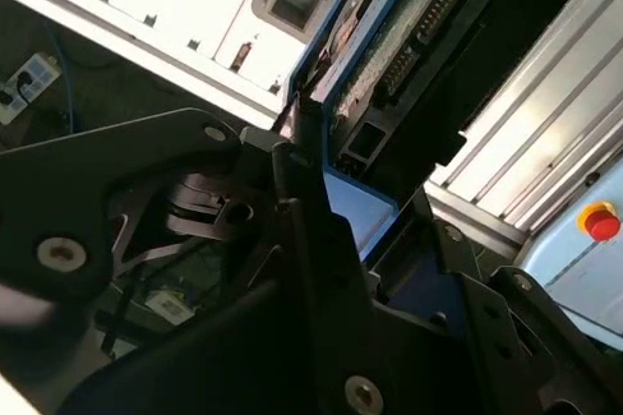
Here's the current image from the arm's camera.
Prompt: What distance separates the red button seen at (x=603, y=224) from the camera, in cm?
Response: About 47.4 centimetres.

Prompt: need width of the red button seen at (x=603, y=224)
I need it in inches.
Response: 1.1 inches wide.

